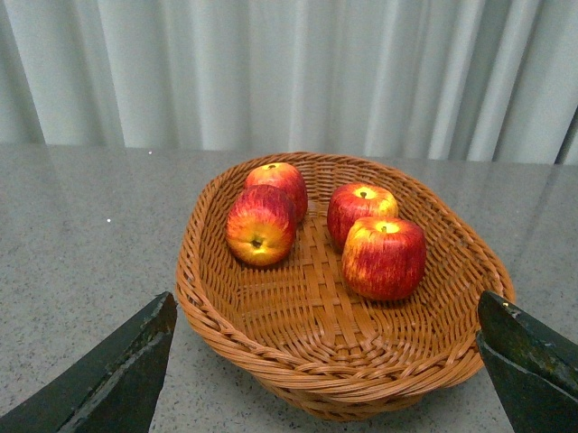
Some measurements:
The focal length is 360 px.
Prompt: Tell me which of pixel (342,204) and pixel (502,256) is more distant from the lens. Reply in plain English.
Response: Of pixel (342,204) and pixel (502,256), the one with the larger depth is pixel (502,256).

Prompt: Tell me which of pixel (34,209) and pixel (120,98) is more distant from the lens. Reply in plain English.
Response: Of pixel (34,209) and pixel (120,98), the one with the larger depth is pixel (120,98).

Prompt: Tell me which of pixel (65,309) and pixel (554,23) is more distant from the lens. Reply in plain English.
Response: Of pixel (65,309) and pixel (554,23), the one with the larger depth is pixel (554,23).

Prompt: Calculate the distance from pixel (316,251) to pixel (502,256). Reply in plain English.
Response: The Euclidean distance from pixel (316,251) to pixel (502,256) measures 0.209 m.

